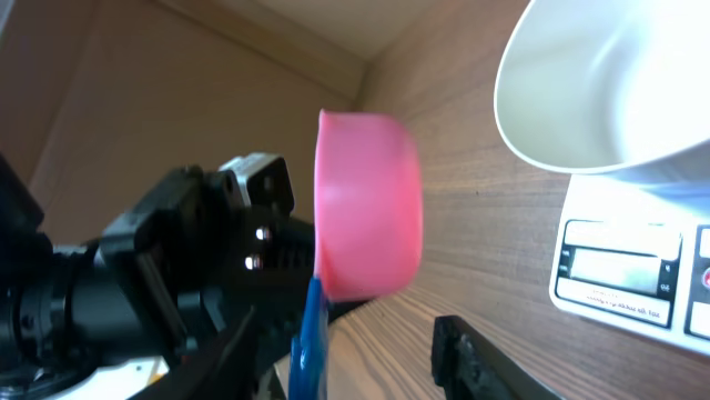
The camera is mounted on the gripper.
estimated width of the pink scoop at (x=368, y=185): 0.033 m
Distance (the white scale at (x=629, y=281), the pink scoop at (x=368, y=185)): 0.192 m
the pink scoop at (x=368, y=185) long side: 0.062 m
the white scale at (x=629, y=281) depth (from camera): 0.207 m
